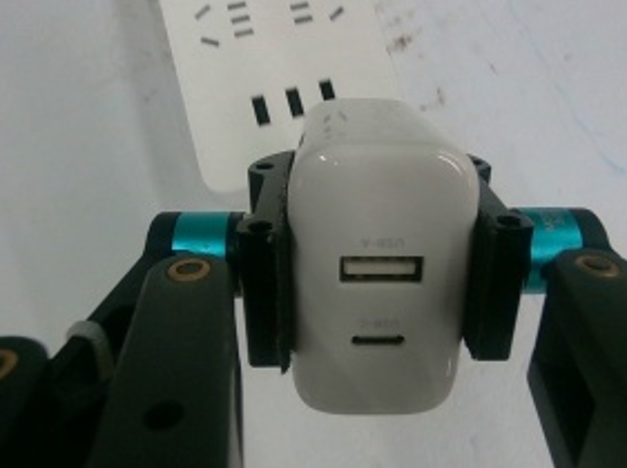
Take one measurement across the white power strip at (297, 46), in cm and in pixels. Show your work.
Actual size ≈ 8.3 cm
Opposite edges: (179, 75), (377, 28)
Apparent size = √((377 − 179)² + (75 − 28)²) = 204 px
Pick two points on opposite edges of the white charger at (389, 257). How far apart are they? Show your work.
Actual size ≈ 3.1 cm
Opposite edges: (293, 257), (469, 257)
Apparent size = 469 − 293 = 176 px
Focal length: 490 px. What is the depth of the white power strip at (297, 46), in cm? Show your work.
Depth = focal length × actual size ÷ apparent size = 490 × 8.3 ÷ 204 = 19.9 cm
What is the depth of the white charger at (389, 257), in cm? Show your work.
Depth = focal length × actual size ÷ apparent size = 490 × 3.1 ÷ 176 = 8.6 cm
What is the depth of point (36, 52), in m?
0.223
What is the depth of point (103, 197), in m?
0.214
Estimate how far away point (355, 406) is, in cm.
9.7
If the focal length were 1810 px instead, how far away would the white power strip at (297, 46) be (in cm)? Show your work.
Depth = focal length × actual size ÷ apparent size = 1810 × 8.3 ÷ 204 = 73.6 cm
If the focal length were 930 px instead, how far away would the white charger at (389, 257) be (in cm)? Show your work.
Depth = focal length × actual size ÷ apparent size = 930 × 3.1 ÷ 176 = 16.4 cm
